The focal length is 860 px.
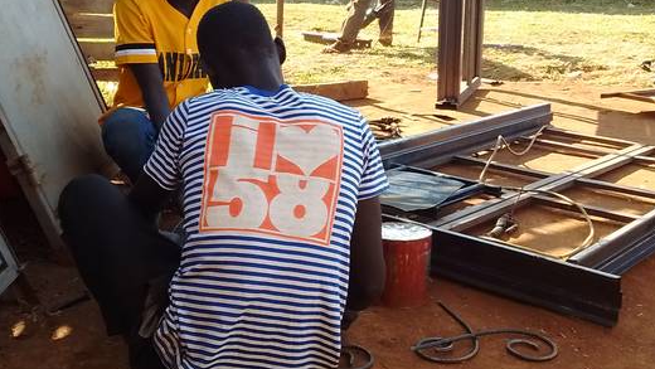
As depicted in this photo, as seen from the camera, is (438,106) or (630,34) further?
(630,34)

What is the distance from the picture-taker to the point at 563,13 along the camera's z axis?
15104mm

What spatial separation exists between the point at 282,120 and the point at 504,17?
12977 millimetres

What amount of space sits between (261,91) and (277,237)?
0.44m

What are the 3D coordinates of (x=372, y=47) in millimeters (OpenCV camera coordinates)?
(589, -1813, 11348)

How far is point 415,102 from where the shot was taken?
8024mm

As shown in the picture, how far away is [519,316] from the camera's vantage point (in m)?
3.66

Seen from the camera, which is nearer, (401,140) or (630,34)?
(401,140)

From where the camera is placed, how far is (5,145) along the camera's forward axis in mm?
3611

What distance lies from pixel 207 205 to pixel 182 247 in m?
0.35

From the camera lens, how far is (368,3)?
10835 mm

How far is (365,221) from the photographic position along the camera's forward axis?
2.49m

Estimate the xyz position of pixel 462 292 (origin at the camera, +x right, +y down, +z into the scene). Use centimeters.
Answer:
(61, 48, 389)

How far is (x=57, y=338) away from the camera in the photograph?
10.8 feet

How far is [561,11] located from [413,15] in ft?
8.68

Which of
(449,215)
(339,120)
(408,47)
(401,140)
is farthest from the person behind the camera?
(408,47)

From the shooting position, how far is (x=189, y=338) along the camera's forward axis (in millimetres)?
2284

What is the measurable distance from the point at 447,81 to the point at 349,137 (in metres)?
5.63

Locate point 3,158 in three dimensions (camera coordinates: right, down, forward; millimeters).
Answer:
(-1489, -121, 3903)

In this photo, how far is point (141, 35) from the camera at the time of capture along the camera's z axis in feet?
12.7

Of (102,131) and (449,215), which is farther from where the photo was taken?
(449,215)

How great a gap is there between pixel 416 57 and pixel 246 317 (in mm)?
8744

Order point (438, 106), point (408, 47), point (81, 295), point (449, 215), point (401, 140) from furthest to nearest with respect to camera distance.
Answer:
1. point (408, 47)
2. point (438, 106)
3. point (401, 140)
4. point (449, 215)
5. point (81, 295)
